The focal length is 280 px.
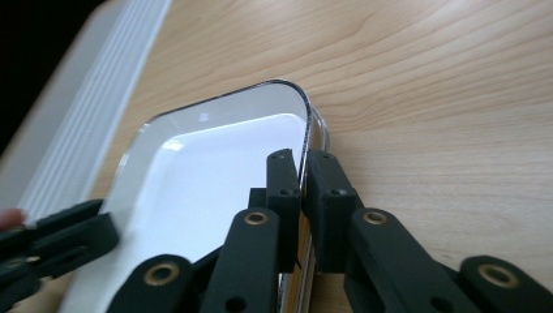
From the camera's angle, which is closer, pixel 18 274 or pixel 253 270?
pixel 253 270

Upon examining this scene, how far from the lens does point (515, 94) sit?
11.5 cm

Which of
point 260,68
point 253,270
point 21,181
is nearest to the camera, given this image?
point 253,270

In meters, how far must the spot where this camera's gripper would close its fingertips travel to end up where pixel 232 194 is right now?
0.065

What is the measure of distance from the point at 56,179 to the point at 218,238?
27.8 centimetres

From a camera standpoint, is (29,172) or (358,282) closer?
(358,282)

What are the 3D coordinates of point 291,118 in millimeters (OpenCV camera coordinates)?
(9, -22, 160)

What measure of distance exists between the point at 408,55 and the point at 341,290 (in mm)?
122

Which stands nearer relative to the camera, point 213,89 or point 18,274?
point 18,274

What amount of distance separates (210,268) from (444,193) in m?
0.097

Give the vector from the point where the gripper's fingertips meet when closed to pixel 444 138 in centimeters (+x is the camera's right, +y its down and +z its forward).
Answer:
(6.4, -1.4, 1.0)

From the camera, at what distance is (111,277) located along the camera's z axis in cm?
18.1

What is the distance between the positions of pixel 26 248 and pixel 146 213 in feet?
0.218

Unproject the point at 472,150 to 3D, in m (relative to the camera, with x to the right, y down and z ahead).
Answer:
(0.080, -0.002, 0.114)

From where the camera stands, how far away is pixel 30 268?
0.478 ft

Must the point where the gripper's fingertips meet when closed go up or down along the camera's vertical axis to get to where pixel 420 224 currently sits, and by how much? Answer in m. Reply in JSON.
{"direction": "down", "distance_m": 0.021}

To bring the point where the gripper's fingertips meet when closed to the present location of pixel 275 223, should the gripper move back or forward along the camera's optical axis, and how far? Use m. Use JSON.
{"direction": "back", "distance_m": 0.045}

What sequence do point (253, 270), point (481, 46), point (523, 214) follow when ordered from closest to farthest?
point (253, 270) → point (523, 214) → point (481, 46)

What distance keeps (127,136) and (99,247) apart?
13.5cm

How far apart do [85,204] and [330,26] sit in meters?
0.202

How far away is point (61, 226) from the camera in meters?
0.175

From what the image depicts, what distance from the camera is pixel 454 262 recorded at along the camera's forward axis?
101 millimetres

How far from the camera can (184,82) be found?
0.873 ft

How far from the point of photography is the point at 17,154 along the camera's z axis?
451 millimetres

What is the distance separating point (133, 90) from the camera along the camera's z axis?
32.1cm

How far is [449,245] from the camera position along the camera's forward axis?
4.11 inches

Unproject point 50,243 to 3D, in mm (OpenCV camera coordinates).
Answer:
(-124, 48, 155)
